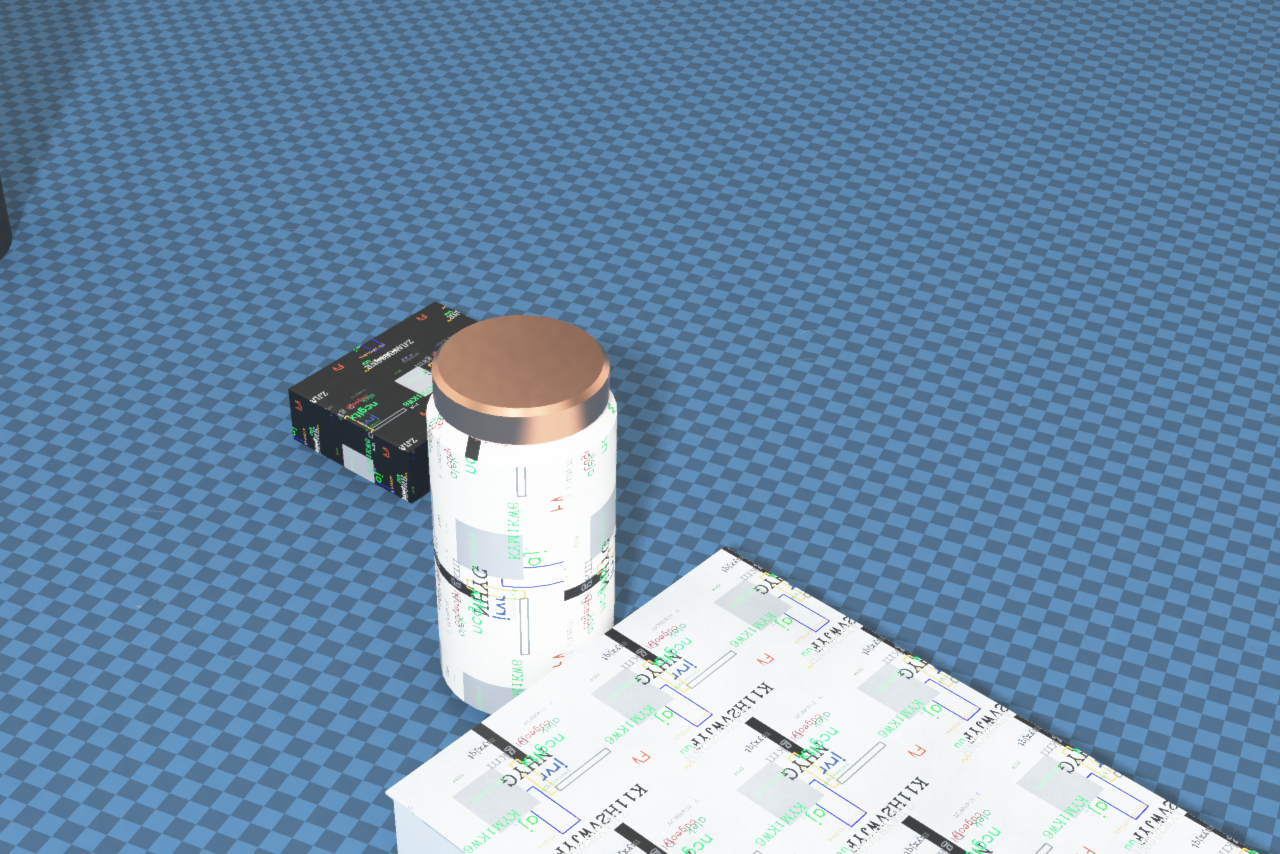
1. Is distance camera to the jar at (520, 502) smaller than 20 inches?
no
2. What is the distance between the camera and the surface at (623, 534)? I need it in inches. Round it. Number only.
31
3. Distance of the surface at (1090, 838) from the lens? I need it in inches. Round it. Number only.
24
